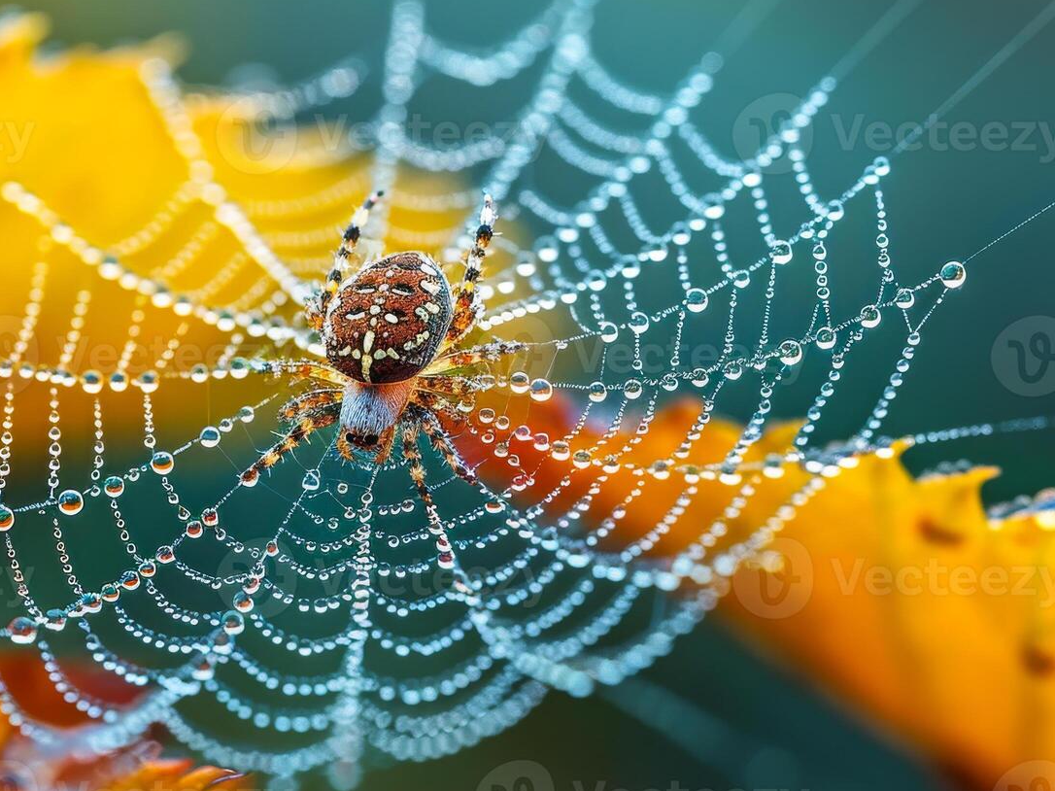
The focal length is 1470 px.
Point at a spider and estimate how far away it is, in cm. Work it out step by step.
Pixel: (391, 356)
Edge pixels: (342, 456), (485, 197)
Span in pixels = sqrt((485 - 342)^2 + (456 - 197)^2) = 296 px
Real span: about 2.0 cm
Distance from the camera = focal length * real span / span in pixels = 1470 * 2.0 / 296 = 9.9 cm
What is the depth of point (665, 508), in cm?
8.6
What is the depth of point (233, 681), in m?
0.083
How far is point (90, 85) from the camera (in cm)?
9.1
